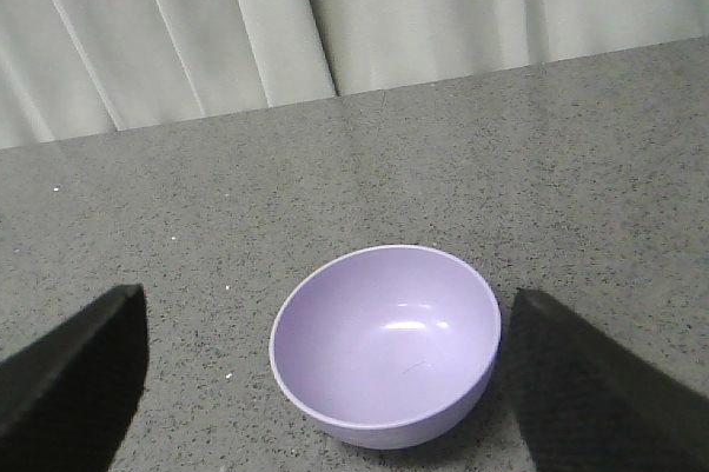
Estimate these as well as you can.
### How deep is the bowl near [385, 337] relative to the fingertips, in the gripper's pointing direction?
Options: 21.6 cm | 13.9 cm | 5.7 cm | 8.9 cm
21.6 cm

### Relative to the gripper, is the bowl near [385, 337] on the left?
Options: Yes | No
No

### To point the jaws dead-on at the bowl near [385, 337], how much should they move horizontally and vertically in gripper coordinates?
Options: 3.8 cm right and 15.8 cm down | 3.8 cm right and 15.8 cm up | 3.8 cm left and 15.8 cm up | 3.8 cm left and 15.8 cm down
3.8 cm right and 15.8 cm down

